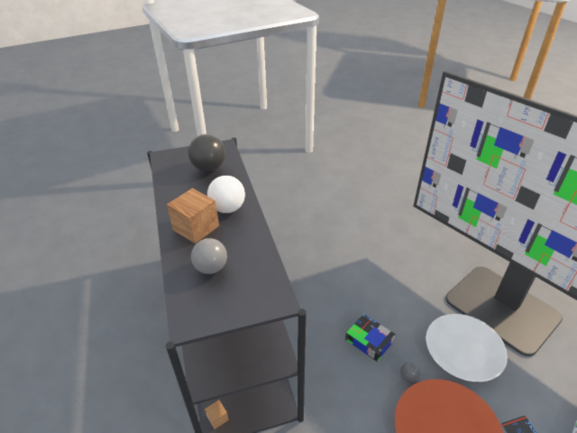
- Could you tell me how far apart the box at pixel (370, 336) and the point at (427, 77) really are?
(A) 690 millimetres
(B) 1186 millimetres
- B
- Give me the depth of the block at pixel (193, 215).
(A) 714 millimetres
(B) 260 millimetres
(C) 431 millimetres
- A
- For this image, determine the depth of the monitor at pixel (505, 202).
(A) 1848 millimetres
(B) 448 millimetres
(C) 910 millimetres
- C
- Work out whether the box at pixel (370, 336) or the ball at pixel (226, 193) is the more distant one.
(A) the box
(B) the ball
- A
